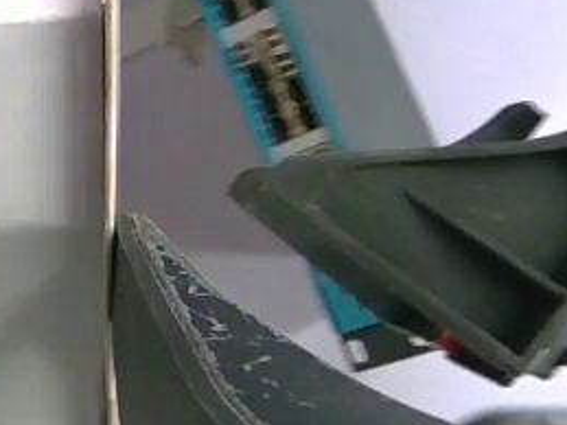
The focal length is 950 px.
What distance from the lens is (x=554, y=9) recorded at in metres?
0.784

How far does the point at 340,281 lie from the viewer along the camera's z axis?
29.7cm

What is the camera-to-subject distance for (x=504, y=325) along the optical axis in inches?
11.27

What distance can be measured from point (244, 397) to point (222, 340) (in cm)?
1.5

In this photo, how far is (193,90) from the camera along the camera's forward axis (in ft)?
2.777

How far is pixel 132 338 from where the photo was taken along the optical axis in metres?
0.118

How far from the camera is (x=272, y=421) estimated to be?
0.075 metres

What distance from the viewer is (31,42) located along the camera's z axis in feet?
0.387

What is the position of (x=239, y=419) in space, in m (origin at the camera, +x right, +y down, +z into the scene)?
(-0.004, 0.015, 0.073)

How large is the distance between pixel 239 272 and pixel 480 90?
9.39 inches

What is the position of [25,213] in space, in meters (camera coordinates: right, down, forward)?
(-0.036, 0.000, 0.131)

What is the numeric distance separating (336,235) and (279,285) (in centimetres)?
53.7

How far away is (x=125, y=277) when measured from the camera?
0.123 meters

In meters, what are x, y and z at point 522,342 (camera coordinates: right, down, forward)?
(0.061, 0.034, 0.285)

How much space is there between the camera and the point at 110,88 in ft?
0.417

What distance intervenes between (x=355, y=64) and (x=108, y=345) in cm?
46.4
